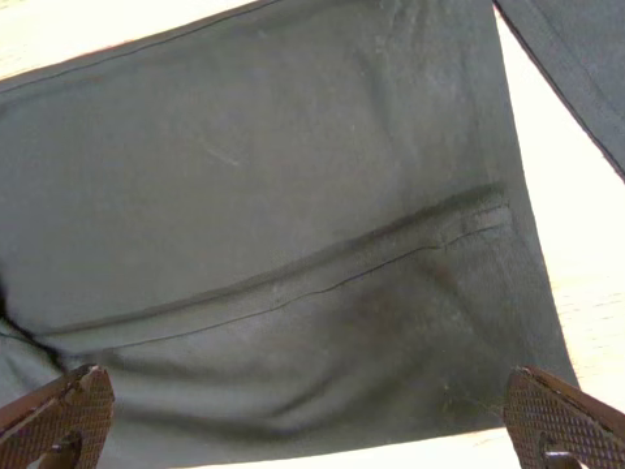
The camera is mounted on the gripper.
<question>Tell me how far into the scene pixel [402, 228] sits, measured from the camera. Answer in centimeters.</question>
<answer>Around 27.3 cm.</answer>
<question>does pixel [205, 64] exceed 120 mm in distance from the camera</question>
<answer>Yes.</answer>
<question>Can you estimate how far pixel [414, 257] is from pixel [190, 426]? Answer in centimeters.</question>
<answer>Looks like 20.0 cm.</answer>
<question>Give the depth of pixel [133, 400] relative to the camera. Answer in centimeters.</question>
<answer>Depth: 31.0 cm.</answer>
